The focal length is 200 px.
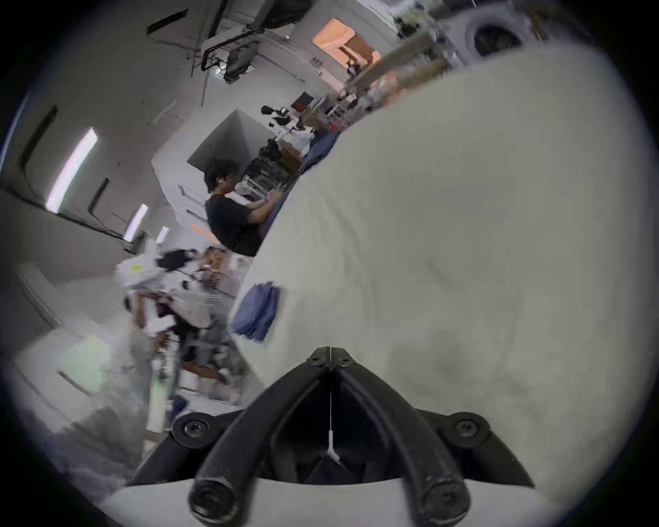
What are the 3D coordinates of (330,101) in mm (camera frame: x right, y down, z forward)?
(34, -4148, 3873)

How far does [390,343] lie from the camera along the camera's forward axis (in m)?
0.260

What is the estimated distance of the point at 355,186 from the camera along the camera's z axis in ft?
1.809

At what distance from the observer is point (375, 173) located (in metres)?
0.510

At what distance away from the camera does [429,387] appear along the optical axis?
18.9 centimetres

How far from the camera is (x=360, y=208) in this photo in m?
0.476

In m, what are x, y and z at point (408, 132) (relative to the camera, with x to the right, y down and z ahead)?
(0.250, -0.417, 0.495)

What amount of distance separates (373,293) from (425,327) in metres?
0.111

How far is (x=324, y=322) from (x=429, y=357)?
0.699 ft

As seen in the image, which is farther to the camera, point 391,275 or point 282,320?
point 282,320

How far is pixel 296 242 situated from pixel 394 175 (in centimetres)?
37.1

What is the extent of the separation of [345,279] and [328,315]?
7.8cm

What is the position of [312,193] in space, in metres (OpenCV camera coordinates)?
(-0.070, -0.293, 0.775)

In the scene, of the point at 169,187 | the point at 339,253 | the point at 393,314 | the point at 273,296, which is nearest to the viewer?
the point at 393,314

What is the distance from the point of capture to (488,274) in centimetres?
20.1

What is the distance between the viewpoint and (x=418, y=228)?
320 millimetres

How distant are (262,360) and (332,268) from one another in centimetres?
30.6

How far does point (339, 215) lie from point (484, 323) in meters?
0.437

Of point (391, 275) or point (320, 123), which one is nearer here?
point (391, 275)

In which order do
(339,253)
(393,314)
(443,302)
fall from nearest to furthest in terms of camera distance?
(443,302)
(393,314)
(339,253)

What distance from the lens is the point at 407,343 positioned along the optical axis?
24.1 cm

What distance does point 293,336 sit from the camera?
41.5 centimetres
